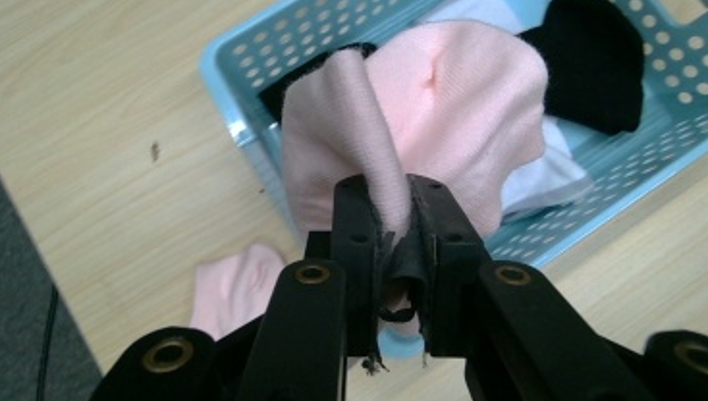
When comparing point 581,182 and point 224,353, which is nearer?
point 224,353

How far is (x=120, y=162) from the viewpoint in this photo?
319 mm

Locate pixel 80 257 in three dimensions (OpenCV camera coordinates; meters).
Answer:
(-0.205, 0.043, 0.311)

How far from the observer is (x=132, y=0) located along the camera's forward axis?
0.335m

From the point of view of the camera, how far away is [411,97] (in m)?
0.125

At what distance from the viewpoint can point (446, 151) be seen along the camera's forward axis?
11.8 cm

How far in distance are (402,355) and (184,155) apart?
0.218 metres

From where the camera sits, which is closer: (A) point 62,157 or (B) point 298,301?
(B) point 298,301

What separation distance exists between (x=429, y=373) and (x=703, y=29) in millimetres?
292

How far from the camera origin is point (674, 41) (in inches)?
11.25

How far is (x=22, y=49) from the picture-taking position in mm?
330

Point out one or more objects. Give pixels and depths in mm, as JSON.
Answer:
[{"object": "basket", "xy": [232, 64], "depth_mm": 263}, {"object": "pink sock", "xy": [444, 122], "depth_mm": 121}]

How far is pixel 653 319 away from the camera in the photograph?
307 mm

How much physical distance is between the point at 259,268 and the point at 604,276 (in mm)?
255

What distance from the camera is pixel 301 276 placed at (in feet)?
0.241

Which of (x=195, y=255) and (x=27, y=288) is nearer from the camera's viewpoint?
(x=195, y=255)

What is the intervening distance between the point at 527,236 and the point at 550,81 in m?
0.114

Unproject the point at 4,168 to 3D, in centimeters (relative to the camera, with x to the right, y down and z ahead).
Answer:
(-27.0, -2.5, 31.9)
